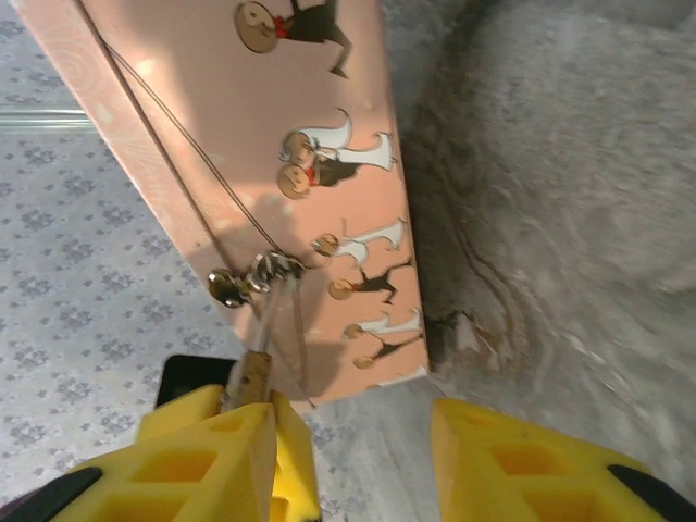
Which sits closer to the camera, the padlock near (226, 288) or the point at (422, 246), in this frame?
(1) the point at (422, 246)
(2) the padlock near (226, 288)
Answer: (2)
